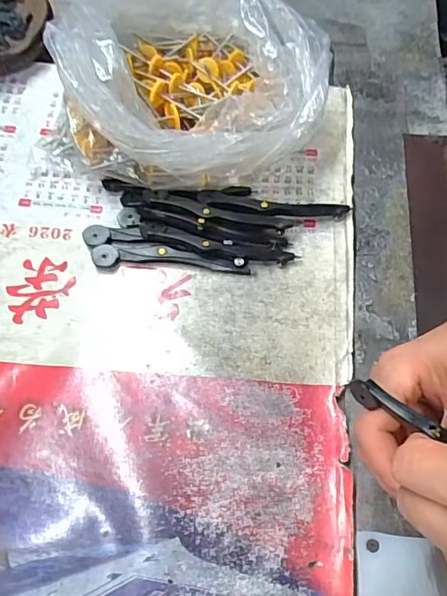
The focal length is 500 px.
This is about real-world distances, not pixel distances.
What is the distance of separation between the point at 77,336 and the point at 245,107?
0.659ft

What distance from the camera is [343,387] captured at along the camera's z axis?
326 millimetres

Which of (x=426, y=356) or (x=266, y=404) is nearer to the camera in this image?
(x=426, y=356)

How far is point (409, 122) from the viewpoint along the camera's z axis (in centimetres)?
44.6

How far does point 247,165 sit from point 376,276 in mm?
123

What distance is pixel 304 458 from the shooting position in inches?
12.00

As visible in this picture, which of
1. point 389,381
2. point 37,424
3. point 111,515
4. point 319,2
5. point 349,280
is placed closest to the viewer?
point 389,381

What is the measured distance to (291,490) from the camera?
29.5 cm

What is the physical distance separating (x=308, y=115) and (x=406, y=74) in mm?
157

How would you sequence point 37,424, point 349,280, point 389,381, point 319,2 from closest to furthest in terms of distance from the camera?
point 389,381, point 37,424, point 349,280, point 319,2

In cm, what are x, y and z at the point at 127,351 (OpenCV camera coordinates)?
(-6.5, 3.9, 34.9)

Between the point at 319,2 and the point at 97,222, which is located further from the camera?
the point at 319,2

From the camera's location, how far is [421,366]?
0.833 feet

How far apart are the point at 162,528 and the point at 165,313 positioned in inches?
5.82

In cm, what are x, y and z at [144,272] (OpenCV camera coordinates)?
(-5.7, -1.5, 37.8)

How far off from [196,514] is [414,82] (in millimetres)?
411

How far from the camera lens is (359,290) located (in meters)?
0.368

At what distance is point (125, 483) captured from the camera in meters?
0.300

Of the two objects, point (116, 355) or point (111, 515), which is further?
point (116, 355)

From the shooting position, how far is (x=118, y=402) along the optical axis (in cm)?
32.8

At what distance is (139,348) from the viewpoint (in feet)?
1.148

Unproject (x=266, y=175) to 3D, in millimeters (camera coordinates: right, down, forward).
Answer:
(35, -94, 421)

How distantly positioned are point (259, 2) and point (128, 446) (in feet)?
1.076
